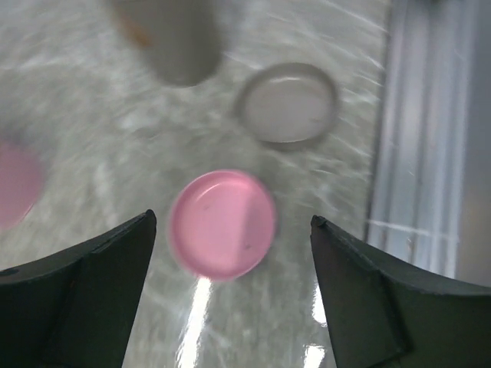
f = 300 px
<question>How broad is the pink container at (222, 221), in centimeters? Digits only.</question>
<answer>10.9</answer>
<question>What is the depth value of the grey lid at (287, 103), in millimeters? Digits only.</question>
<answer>355</answer>
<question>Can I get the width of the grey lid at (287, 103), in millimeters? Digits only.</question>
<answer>113</answer>
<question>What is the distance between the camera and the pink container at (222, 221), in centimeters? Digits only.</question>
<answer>32.0</answer>
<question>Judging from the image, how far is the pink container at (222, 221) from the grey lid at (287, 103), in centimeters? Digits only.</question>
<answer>15.8</answer>
